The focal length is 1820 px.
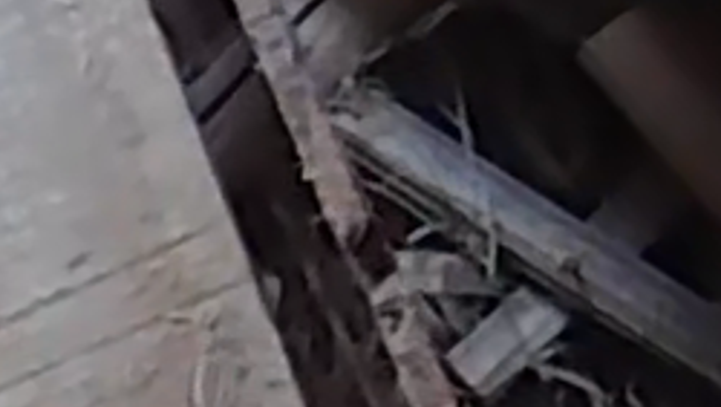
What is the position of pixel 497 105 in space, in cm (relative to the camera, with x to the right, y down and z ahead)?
(5.4, -3.8, 71.5)

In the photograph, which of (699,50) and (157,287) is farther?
(699,50)

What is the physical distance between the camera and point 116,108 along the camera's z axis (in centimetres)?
32.8

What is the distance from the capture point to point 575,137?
710 millimetres

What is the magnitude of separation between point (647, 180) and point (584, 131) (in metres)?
0.034

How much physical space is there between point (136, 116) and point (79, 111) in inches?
0.43

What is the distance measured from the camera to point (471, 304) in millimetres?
689

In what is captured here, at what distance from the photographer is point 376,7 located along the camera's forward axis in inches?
27.34

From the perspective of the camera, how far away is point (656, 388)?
0.672m

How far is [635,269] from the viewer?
2.200 ft

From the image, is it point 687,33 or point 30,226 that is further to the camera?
point 687,33

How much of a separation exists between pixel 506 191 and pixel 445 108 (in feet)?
0.143

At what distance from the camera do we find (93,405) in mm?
319

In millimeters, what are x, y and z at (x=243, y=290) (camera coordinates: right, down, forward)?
(-21, 15, 320)

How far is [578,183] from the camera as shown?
71.0 cm

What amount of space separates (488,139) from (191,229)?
406 mm

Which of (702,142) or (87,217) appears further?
(702,142)

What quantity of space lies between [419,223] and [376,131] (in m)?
0.038

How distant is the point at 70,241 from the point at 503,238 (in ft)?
1.202

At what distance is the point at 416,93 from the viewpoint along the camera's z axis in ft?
2.292

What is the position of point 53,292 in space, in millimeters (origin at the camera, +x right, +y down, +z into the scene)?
(-55, 16, 323)
